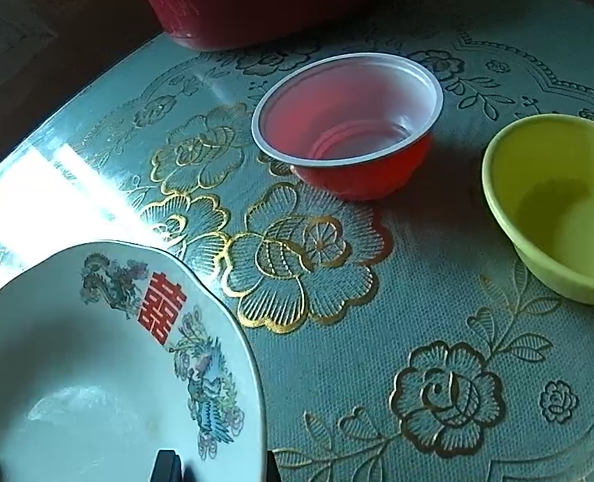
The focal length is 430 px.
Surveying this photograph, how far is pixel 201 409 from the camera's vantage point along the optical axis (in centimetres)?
11.2

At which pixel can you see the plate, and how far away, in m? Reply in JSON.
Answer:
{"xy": [84, 407], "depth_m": 0.144}

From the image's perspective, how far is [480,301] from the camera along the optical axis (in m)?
0.21

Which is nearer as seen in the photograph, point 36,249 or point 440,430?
point 440,430

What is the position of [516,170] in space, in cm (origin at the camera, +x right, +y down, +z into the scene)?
(12.3, -4.6, 21.7)

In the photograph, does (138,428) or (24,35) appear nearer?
(138,428)

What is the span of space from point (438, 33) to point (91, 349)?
0.40 metres

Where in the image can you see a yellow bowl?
[585,212]

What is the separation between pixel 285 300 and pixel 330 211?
6.7 cm

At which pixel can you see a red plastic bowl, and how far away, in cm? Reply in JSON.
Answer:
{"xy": [348, 125], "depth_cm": 29.4}

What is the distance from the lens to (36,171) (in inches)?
19.27

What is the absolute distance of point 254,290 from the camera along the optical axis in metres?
0.25

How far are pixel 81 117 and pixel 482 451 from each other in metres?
0.59

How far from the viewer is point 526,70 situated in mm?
307

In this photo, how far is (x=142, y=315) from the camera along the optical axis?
0.14m

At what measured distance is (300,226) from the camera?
27.2 centimetres

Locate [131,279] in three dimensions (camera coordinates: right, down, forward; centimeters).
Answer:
(-5.7, 1.2, 14.1)

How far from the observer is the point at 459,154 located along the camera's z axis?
27.0 cm

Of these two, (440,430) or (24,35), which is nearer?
(440,430)

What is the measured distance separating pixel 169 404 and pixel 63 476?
0.06 m
